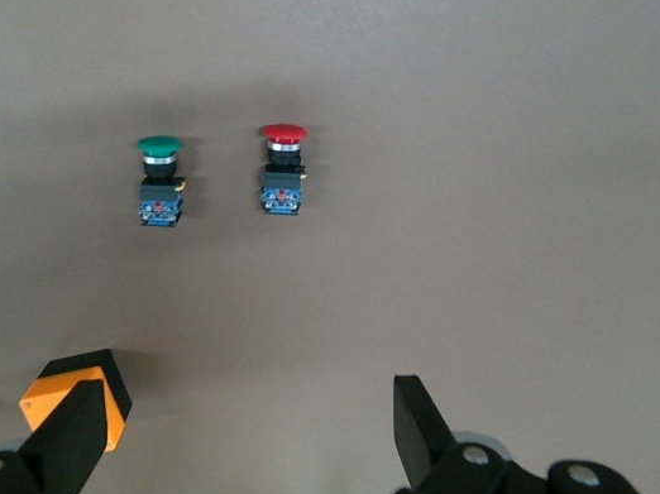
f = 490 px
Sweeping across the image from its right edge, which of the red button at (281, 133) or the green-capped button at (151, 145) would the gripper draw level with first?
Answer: the red button
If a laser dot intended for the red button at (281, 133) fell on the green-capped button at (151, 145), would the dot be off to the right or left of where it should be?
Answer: left
